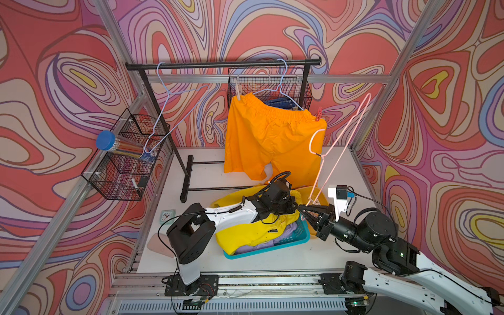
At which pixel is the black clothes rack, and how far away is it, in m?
(188, 188), 1.043 m
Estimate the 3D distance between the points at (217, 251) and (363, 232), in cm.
51.5
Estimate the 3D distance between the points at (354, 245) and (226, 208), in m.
0.350
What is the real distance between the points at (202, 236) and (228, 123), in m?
0.561
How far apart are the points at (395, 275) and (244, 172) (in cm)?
77.0
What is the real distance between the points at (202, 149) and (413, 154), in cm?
110.2
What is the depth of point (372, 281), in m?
0.618
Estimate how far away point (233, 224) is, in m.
0.558
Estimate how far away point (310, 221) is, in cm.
56.6
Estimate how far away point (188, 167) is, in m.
1.099
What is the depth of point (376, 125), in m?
1.048
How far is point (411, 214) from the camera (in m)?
0.820
